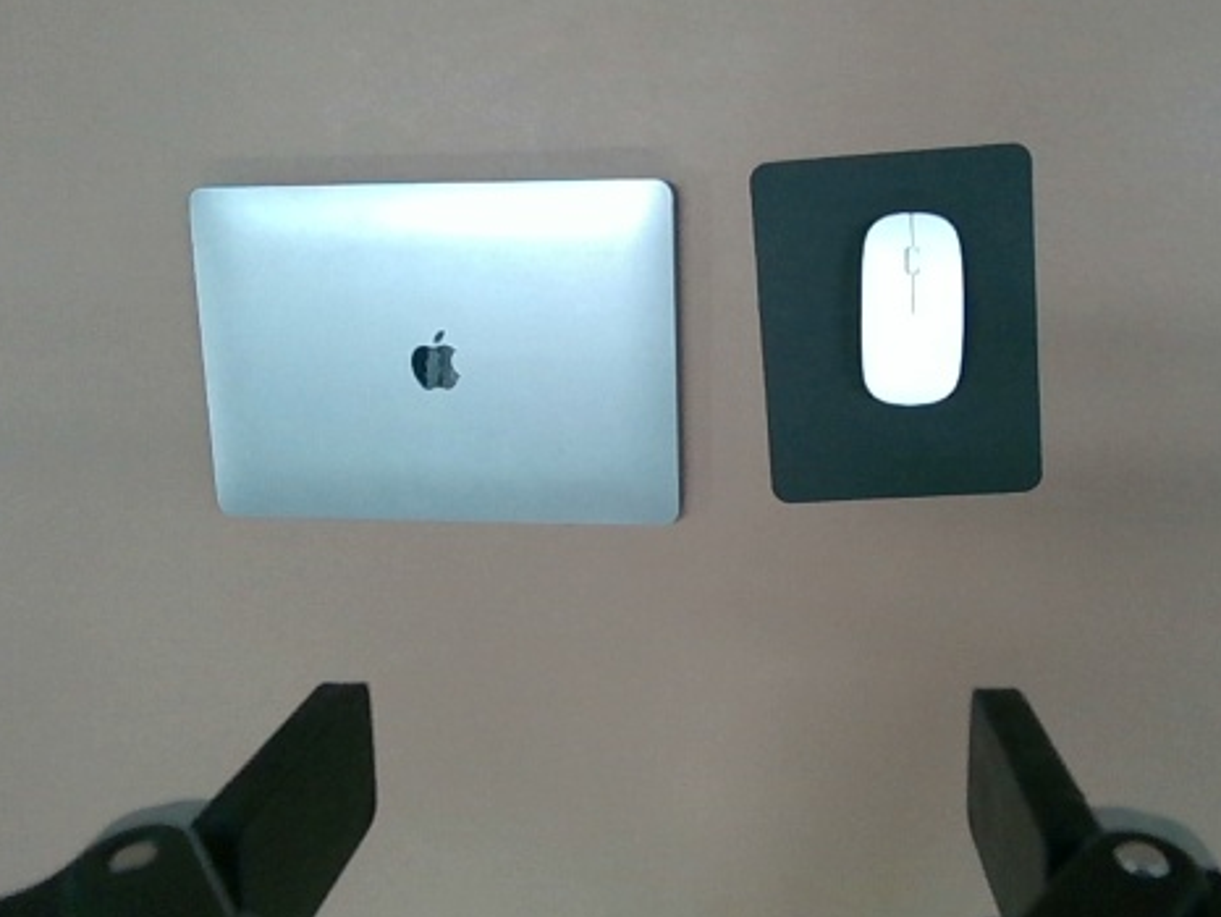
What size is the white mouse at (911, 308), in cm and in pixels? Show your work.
Physical size ≈ 11.2 cm
Endpoints: (911, 213), (911, 404)
Size in the image = 404 − 213 = 191 px
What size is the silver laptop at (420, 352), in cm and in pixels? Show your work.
Physical size ≈ 30.4 cm
Endpoints: (205, 352), (674, 352)
Size in the image = 674 − 205 = 469 px
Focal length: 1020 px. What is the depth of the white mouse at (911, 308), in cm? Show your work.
Distance from the camera = focal length × physical size / size in the image = 1020 × 11.2 / 191 = 59.8 cm
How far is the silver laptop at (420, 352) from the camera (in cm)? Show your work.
Distance from the camera = focal length × physical size / size in the image = 1020 × 30.4 / 469 = 66.1 cm
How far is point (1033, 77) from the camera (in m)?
0.585
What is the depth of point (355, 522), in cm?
66.3
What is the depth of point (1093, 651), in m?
0.634
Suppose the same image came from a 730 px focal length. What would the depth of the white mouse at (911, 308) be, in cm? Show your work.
Distance from the camera = focal length × physical size / size in the image = 730 × 11.2 / 191 = 42.8 cm
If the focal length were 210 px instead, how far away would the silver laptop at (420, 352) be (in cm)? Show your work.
Distance from the camera = focal length × physical size / size in the image = 210 × 30.4 / 469 = 13.6 cm
